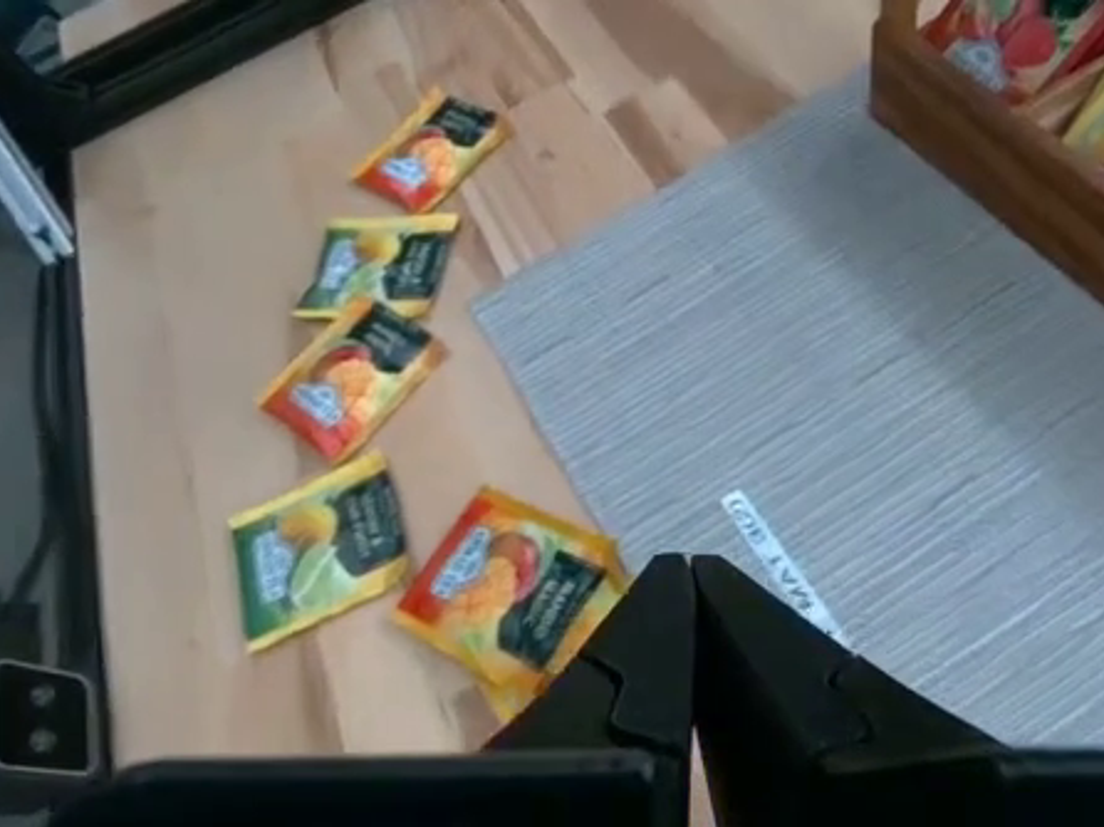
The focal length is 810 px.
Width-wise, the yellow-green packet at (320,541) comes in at 0.077 m.
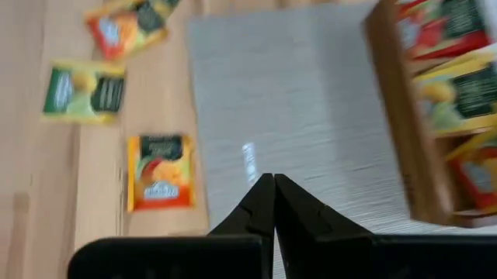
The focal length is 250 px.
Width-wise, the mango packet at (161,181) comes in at 0.065 m.
